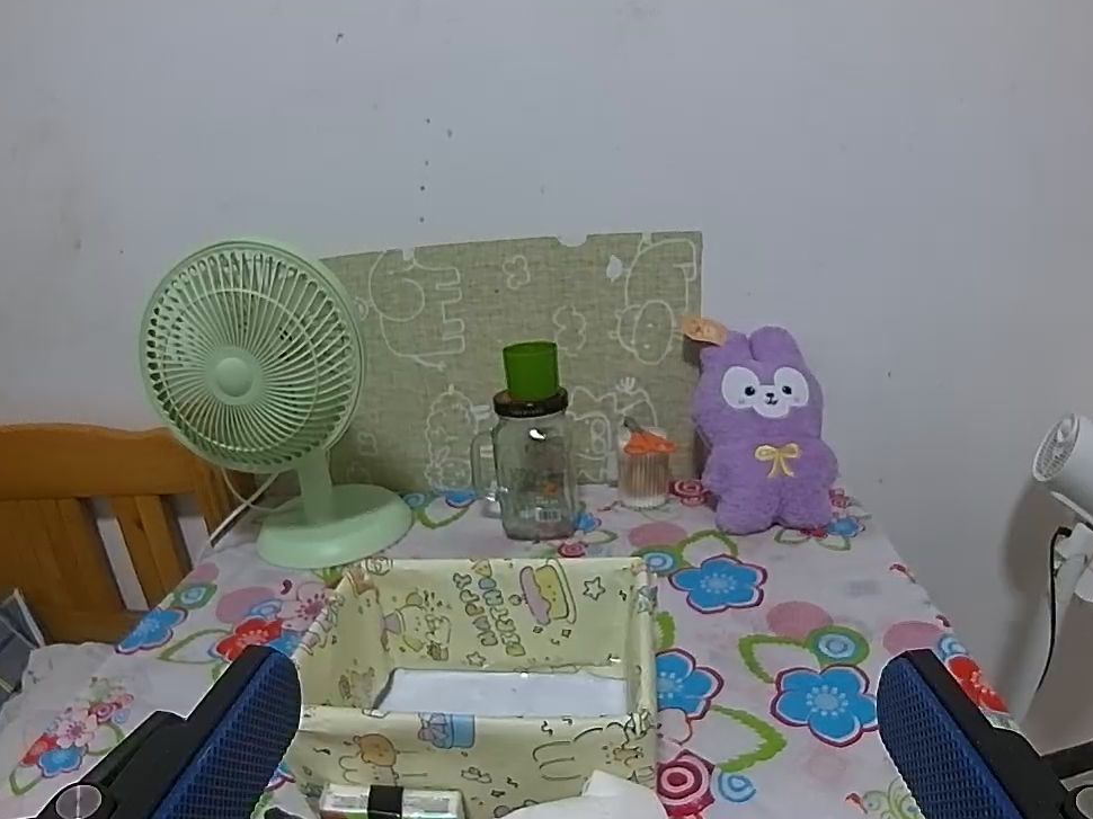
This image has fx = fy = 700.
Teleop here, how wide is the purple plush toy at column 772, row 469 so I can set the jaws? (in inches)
Somewhere near 5 in.
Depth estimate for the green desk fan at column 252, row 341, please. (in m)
0.53 m from the camera.
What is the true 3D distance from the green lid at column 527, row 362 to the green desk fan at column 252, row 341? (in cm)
Somewhere around 25 cm.
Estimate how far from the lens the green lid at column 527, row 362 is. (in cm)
About 64 cm.
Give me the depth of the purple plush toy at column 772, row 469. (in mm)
Around 655 mm.
